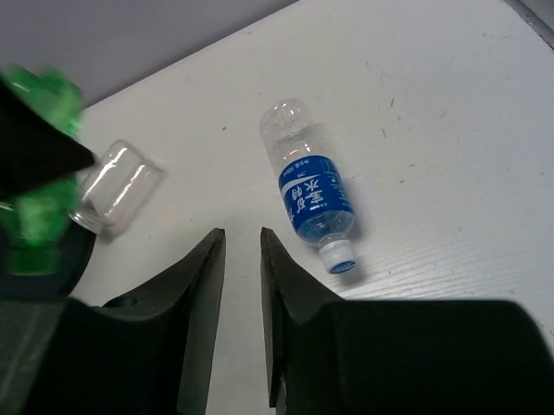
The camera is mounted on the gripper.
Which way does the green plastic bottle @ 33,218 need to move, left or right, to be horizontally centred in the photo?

right

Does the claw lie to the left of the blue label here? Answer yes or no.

yes

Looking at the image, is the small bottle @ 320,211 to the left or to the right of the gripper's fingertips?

right

